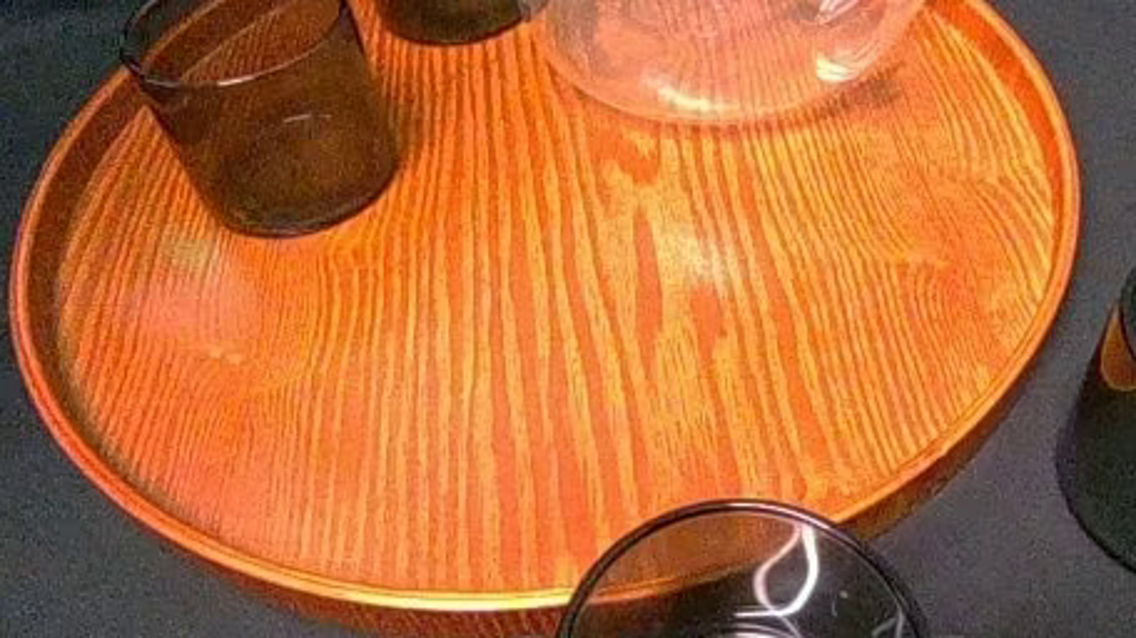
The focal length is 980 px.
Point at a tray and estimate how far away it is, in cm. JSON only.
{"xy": [646, 310], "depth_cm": 28.8}
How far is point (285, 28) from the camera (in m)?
0.32
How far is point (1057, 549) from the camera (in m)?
0.24
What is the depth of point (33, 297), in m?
0.29
